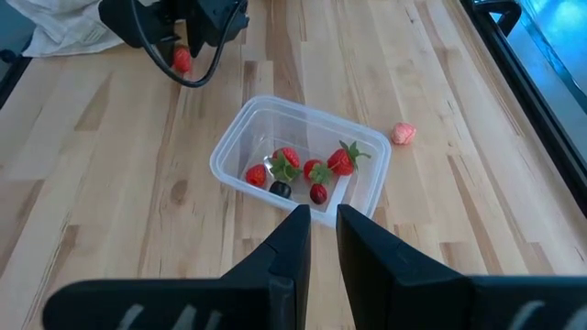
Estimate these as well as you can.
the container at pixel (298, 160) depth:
35.2 cm
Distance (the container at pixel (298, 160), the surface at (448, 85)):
27.4 cm
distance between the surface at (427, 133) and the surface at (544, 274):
20.1 cm
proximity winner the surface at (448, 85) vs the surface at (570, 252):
The surface at (570, 252)
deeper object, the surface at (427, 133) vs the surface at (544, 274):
The surface at (427, 133)
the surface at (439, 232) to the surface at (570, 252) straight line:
14.4 cm
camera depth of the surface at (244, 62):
45.2 cm
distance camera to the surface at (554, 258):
31.8 cm
